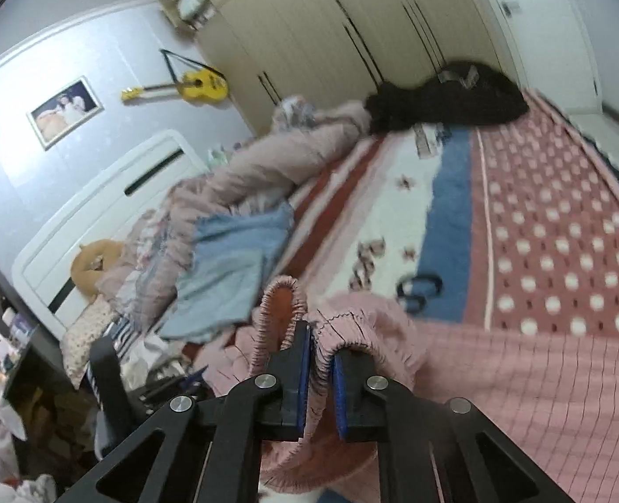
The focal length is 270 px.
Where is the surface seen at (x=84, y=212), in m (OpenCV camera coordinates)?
(-1.249, -0.227, 1.108)

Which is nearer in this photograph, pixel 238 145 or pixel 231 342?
pixel 231 342

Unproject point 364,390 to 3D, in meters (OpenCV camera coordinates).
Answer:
(0.016, 0.041, 0.071)

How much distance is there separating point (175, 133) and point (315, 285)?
174.8 cm

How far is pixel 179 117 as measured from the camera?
1743 mm

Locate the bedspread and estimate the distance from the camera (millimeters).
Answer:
(393,225), 461 millimeters

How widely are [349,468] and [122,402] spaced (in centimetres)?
18.8

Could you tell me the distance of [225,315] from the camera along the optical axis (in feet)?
1.567

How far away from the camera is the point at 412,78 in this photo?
142.7 centimetres

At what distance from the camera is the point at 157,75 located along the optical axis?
154.9cm

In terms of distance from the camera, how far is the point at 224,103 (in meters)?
2.071

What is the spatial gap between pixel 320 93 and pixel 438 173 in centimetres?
161.4

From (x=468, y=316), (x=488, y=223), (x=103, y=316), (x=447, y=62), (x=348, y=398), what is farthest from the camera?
(x=103, y=316)

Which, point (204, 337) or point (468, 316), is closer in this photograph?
point (468, 316)

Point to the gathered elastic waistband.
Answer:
(285, 313)

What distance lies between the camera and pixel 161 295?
2.331ft

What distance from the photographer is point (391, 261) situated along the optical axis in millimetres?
395

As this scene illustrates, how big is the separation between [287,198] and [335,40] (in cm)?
137.1

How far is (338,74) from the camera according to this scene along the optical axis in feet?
5.228
